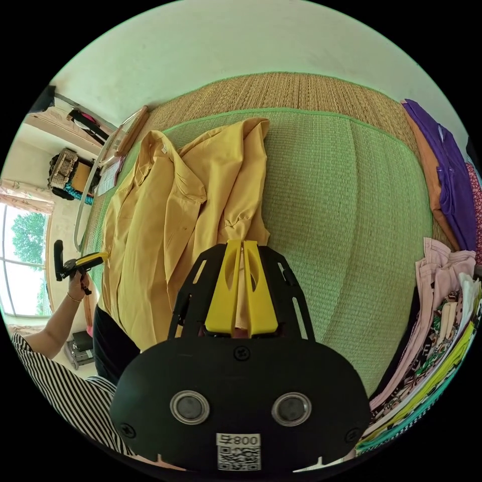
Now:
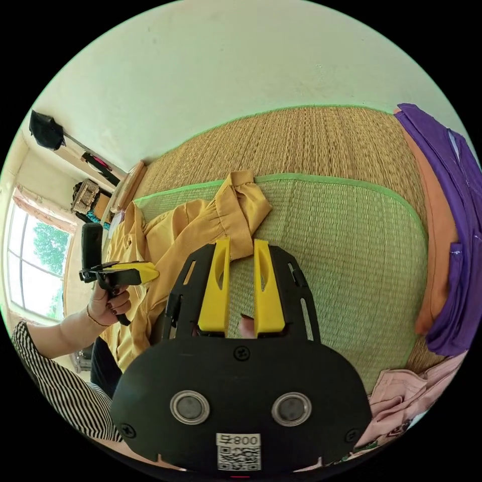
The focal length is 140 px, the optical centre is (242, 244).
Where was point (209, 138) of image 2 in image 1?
[248, 81]
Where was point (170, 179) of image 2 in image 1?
[204, 110]
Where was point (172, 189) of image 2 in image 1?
[212, 115]
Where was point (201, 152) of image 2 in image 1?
[242, 90]
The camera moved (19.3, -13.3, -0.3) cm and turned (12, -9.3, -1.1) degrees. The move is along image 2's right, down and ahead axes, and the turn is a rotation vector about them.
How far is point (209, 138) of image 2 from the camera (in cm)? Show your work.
Same point in image 1: (248, 81)
Lens distortion: too large to triangulate
Depth by eye ≈ 38.3 cm
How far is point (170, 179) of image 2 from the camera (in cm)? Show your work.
Same point in image 1: (204, 110)
Lens distortion: too large to triangulate
Depth by eye ≈ 42.2 cm
